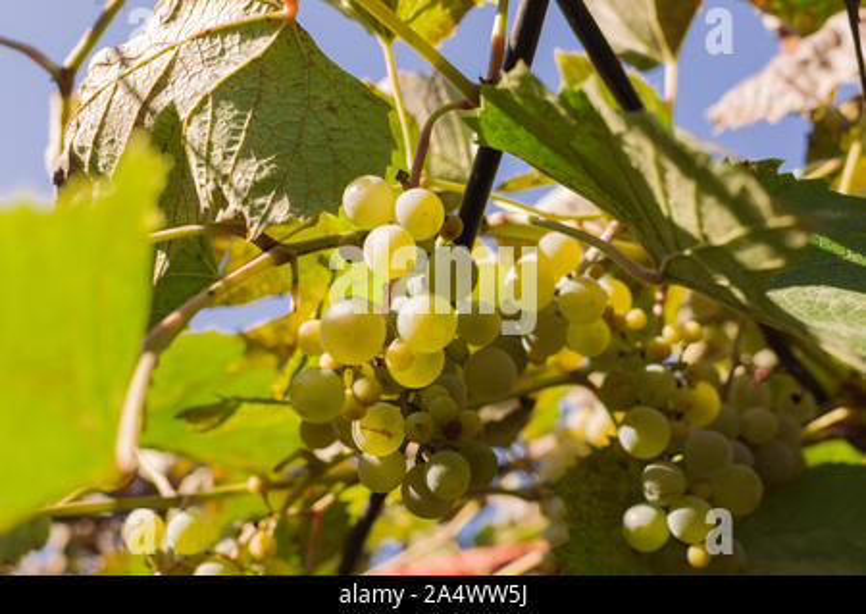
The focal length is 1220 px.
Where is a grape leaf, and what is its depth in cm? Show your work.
Position in the image: (651, 189)
Edge pixels: (485, 89), (797, 328)
Apparent size = sqrt((797 - 485)**2 + (328 - 89)**2) = 393 px
True size ~ 8.5 cm
Depth = focal length * true size / apparent size = 1220 * 8.5 / 393 = 26.4 cm
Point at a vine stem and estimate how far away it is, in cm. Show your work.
Position in the image: (181, 322)
Edge pixels: (116, 460), (358, 231)
Apparent size = sqrt((358 - 116)**2 + (460 - 231)**2) = 333 px
True size ~ 6.6 cm
Depth = focal length * true size / apparent size = 1220 * 6.6 / 333 = 24.2 cm
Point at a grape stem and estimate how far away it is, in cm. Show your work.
Position in the image: (605, 249)
Edge pixels: (530, 218), (662, 281)
Apparent size = sqrt((662 - 530)**2 + (281 - 218)**2) = 146 px
True size ~ 3.5 cm
Depth = focal length * true size / apparent size = 1220 * 3.5 / 146 = 29.2 cm
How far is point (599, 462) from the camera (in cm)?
37.4
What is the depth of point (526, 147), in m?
0.286
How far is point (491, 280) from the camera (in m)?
0.335
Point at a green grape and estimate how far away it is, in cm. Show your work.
Position in the image: (353, 332)
Edge pixels: (328, 308), (376, 355)
Apparent size = sqrt((376 - 328)**2 + (355 - 308)**2) = 67 px
True size ~ 1.5 cm
Depth = focal length * true size / apparent size = 1220 * 1.5 / 67 = 27.3 cm
